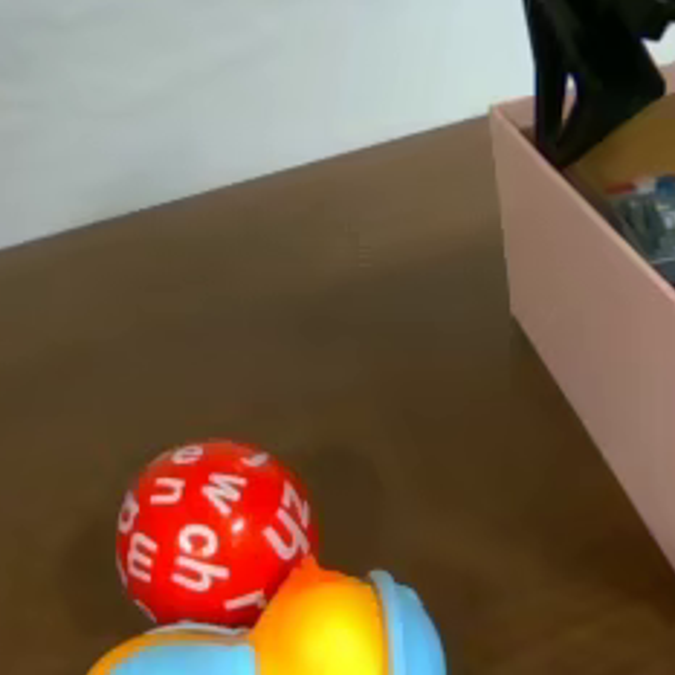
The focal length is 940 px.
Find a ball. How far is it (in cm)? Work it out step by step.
Position in the image: (215, 531)
Edge pixels: (117, 534), (314, 534)
Apparent span = 314 - 117 = 197 px
True span ≈ 6.3 cm
Depth = focal length × true span / apparent span = 940 × 6.3 / 197 = 30.1 cm
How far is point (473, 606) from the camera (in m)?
0.303
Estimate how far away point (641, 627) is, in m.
0.282
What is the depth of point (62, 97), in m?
0.599
